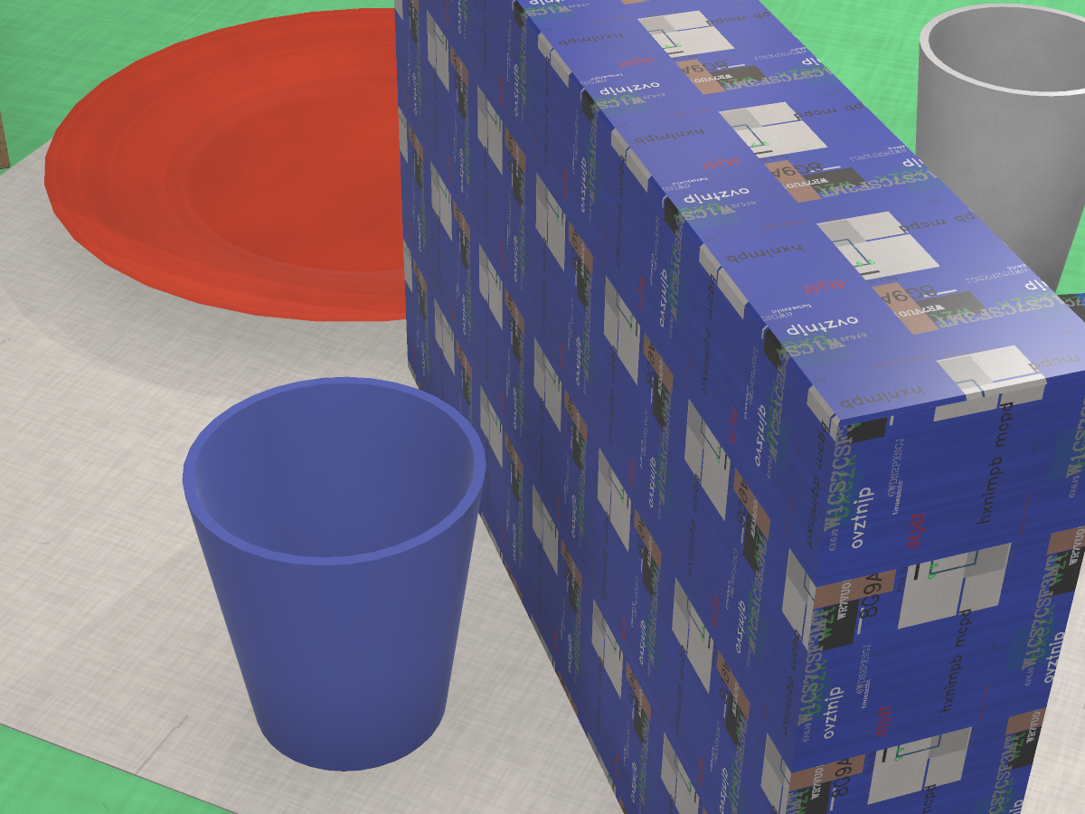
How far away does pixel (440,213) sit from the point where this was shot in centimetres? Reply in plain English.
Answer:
The camera sees pixel (440,213) at a depth of 57.8 cm.
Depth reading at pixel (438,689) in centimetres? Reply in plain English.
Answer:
The camera is separated from pixel (438,689) by 51.5 cm.
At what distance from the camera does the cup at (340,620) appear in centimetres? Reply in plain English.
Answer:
From where the picture was taken, the cup at (340,620) is about 47.0 cm away.
